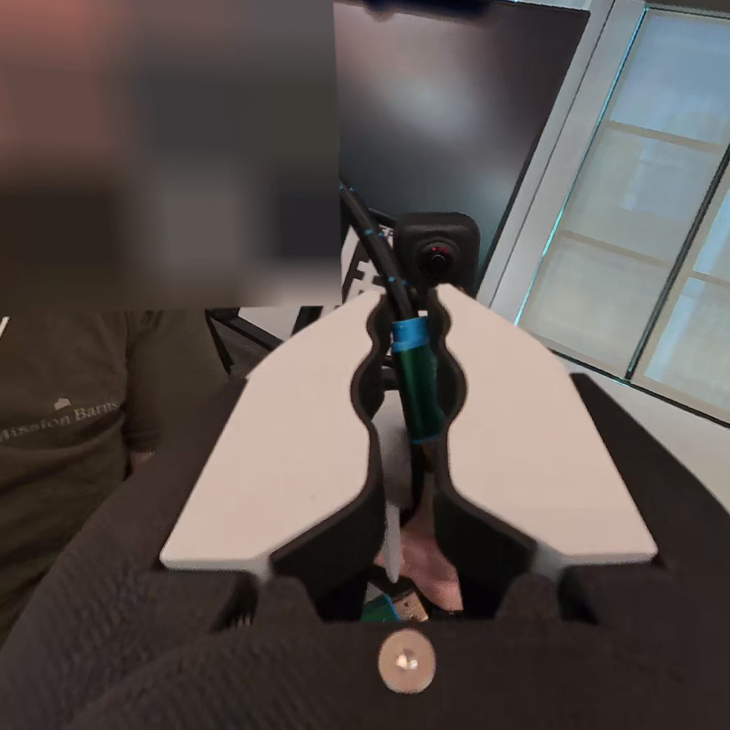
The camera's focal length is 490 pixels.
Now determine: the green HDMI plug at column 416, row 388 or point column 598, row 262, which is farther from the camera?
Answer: point column 598, row 262
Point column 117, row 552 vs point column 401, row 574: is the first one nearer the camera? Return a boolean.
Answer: true
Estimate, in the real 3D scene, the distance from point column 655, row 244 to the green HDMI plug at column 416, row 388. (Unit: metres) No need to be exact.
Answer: 3.0
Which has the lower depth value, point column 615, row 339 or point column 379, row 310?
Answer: point column 379, row 310
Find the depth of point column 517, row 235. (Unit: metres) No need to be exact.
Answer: 2.9
